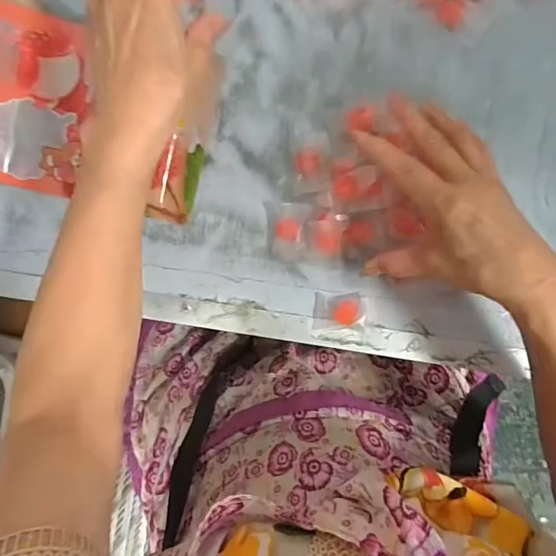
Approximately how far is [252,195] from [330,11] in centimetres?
17.5

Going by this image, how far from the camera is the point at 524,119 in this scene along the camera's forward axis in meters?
0.356

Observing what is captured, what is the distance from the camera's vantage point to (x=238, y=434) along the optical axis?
1.275 feet

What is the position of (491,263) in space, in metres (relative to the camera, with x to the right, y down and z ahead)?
(0.142, -0.009, 0.278)

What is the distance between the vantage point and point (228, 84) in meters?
0.375

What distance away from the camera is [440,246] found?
11.41 inches

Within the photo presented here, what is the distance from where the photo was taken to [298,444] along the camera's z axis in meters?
0.352

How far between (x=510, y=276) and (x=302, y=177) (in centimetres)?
18.1

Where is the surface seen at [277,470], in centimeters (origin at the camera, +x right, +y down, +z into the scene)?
(0.0, 15.5, 33.7)

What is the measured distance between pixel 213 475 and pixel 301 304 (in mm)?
172

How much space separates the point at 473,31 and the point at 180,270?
12.82 inches

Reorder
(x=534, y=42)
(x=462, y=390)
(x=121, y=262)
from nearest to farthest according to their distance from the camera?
(x=121, y=262) → (x=534, y=42) → (x=462, y=390)

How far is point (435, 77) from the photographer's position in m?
0.357

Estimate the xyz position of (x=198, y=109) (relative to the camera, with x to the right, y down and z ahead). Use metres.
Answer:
(-0.072, -0.153, 0.379)

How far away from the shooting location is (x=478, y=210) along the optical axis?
0.906 ft

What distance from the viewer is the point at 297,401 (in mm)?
393

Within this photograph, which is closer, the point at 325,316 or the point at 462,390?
the point at 325,316

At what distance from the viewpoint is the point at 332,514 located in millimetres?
256

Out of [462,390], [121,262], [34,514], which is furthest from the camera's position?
[462,390]

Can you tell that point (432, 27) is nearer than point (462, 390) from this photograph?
Yes

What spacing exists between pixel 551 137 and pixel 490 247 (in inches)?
6.02

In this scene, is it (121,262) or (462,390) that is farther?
(462,390)

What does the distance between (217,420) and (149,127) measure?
0.972ft
